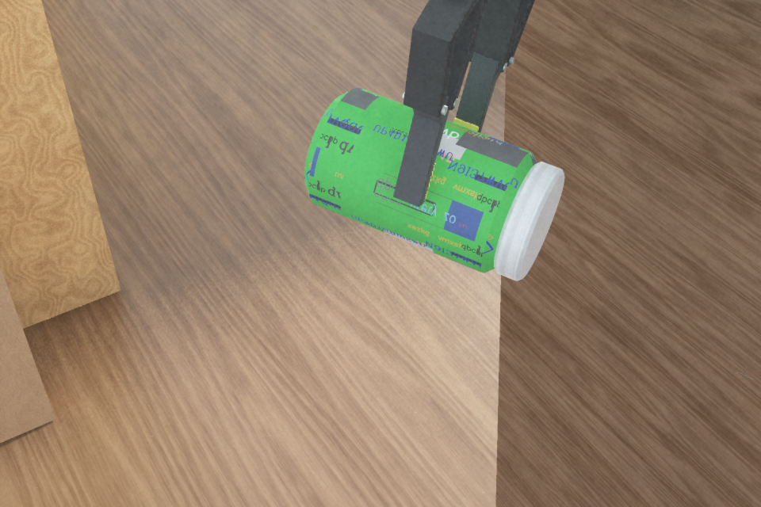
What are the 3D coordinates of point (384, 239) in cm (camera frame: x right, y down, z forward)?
(0.7, -2.6, 200.7)

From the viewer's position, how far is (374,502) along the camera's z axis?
1.545 metres

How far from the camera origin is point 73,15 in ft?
9.150

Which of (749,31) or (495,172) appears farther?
(749,31)

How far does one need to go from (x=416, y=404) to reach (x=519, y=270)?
1.153 m

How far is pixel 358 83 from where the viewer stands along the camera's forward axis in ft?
8.031

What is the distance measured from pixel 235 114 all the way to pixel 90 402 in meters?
0.858

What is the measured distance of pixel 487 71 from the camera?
58.8 centimetres

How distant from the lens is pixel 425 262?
6.397 ft

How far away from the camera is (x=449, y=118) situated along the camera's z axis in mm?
2315

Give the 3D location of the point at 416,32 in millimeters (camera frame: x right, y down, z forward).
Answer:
(16, -98, 478)

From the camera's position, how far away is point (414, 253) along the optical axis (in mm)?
1972

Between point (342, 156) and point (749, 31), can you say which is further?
point (749, 31)

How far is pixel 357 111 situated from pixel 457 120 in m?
0.065

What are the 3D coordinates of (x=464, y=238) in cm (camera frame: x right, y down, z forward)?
(4.3, -0.7, 55.2)

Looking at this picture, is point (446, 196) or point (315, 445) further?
point (315, 445)

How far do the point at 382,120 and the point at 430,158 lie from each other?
47mm

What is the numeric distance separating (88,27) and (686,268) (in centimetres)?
227.6

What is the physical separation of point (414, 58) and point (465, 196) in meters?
0.087

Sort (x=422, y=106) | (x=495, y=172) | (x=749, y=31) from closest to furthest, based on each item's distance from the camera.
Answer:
(x=422, y=106), (x=495, y=172), (x=749, y=31)

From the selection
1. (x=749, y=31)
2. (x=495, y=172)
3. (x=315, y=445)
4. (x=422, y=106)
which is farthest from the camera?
(x=315, y=445)

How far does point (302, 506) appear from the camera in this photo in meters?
1.546

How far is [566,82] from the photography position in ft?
2.604
